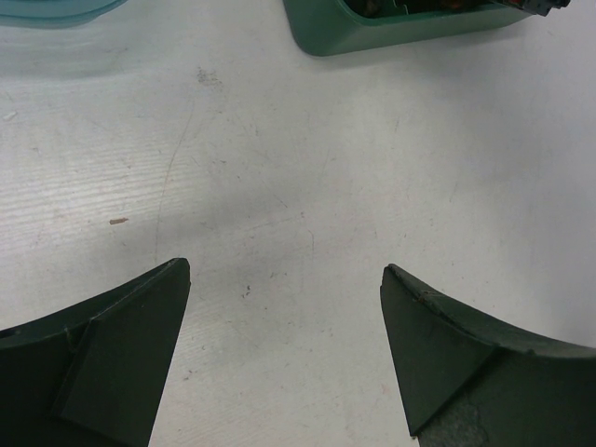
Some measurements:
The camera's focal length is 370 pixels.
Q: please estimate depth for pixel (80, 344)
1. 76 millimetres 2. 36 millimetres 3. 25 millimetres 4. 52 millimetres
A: 1
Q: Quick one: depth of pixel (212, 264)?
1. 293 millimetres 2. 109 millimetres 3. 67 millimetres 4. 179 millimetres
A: 1
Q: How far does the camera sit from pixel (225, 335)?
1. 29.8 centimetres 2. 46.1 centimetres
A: 1
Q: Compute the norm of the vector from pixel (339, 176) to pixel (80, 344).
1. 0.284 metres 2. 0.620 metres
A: 1
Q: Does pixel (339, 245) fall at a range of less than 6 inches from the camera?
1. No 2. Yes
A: 1
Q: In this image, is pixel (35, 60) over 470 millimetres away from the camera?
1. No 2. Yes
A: 1
